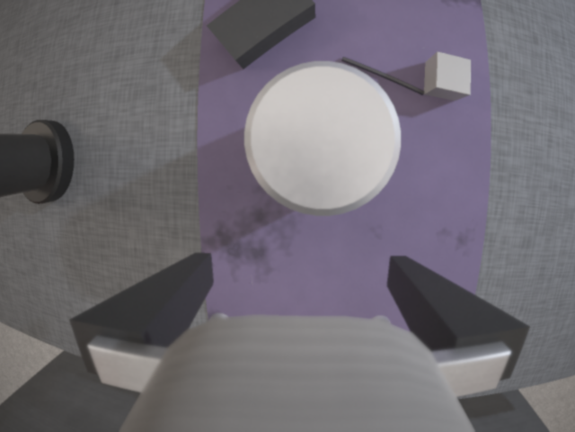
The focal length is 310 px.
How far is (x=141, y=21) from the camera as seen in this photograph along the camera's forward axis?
0.239m

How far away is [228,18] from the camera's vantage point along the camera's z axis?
0.678 ft

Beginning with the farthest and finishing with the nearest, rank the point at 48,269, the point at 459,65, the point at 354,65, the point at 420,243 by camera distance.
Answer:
the point at 48,269 > the point at 420,243 > the point at 354,65 > the point at 459,65

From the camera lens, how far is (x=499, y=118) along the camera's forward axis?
22.4 cm

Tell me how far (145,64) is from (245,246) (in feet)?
0.630

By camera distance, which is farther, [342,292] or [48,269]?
[48,269]

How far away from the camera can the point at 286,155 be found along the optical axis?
140mm

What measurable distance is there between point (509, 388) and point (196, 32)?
0.511m

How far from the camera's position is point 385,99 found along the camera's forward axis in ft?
0.434

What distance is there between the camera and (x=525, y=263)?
0.244 metres

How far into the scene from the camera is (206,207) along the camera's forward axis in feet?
0.862

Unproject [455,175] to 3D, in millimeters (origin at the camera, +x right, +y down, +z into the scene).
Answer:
(142, -34, 237)

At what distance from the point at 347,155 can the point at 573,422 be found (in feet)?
9.203

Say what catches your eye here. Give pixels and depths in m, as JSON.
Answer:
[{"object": "cube", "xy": [447, 76], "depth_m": 0.196}, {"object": "block", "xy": [259, 26], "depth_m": 0.206}, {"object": "can", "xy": [322, 138], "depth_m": 0.137}]

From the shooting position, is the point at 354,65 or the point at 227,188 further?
the point at 227,188

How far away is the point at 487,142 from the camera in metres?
0.228

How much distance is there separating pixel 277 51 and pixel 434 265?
0.227 metres

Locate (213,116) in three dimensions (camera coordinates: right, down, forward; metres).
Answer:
(-0.063, -0.083, 0.248)
